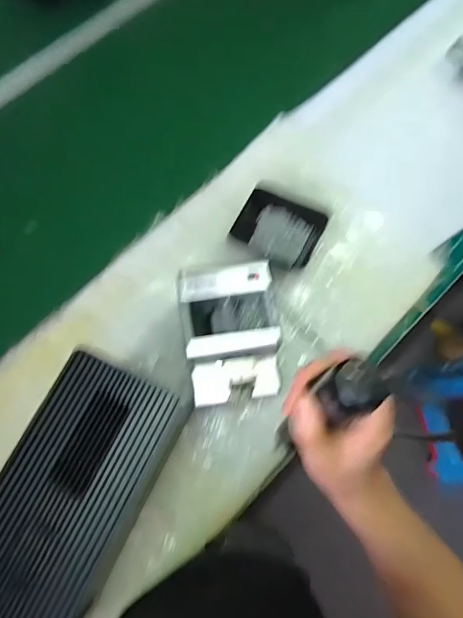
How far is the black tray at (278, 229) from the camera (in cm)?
72.4
